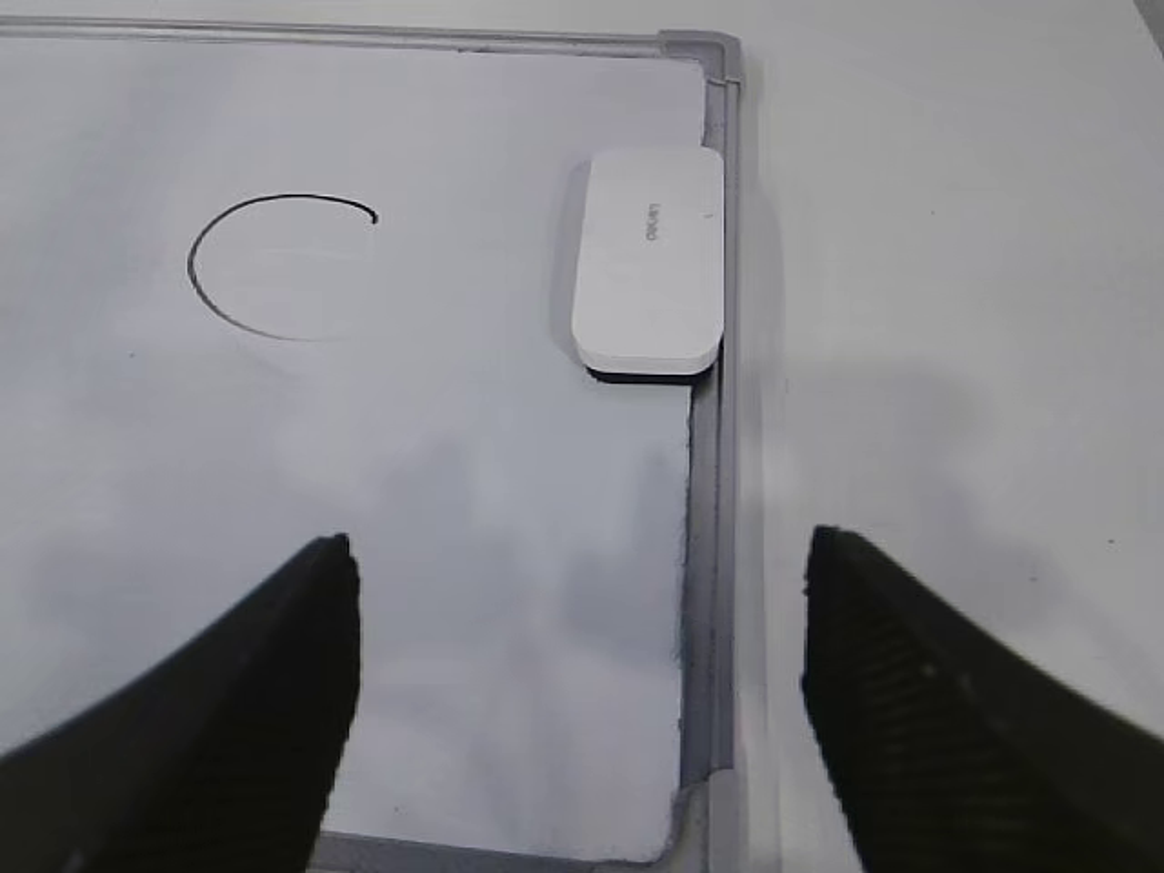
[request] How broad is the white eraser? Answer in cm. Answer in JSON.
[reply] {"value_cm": 6.4}
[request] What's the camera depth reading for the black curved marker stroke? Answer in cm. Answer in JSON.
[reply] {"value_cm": 42.8}
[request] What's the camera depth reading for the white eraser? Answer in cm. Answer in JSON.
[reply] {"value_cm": 38.2}
